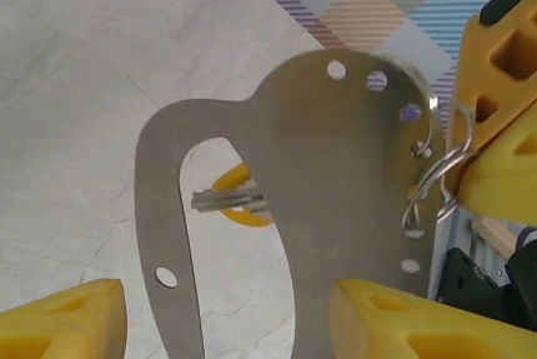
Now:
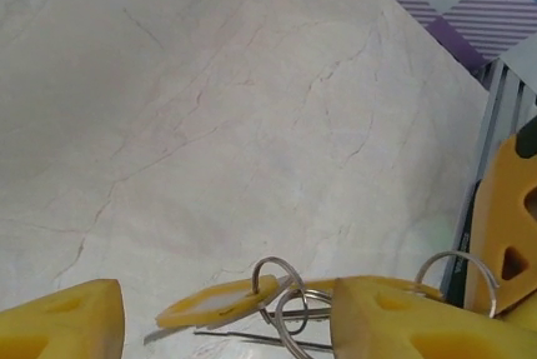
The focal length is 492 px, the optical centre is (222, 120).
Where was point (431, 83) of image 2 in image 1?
hidden
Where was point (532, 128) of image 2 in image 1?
moved
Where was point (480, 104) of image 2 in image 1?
hidden
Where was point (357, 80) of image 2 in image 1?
hidden
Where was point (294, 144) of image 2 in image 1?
hidden
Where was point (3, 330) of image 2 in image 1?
on the gripper
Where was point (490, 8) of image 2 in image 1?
[449, 97]
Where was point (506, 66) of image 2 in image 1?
hidden
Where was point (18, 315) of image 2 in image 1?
on the gripper
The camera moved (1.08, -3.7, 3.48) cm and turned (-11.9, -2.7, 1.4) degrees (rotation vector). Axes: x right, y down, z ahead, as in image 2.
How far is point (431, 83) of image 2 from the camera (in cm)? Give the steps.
In image 1: hidden, so can't triangulate
Depth ≈ 52.3 cm
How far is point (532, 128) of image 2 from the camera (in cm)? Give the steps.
In image 1: it moved, so can't triangulate
Depth ≈ 9.9 cm
